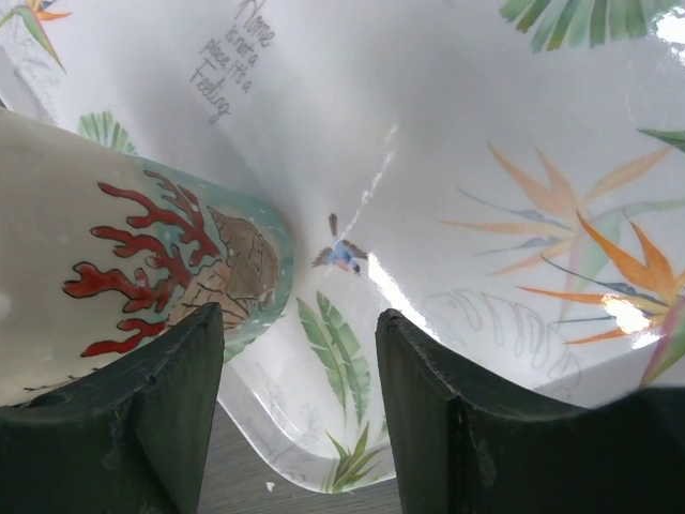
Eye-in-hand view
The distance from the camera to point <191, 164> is 0.247 m.
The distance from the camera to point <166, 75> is 0.234 m.
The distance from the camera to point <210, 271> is 0.163 m.
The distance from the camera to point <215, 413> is 0.321 m.
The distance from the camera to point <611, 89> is 0.159 m.
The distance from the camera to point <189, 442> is 0.104 m.
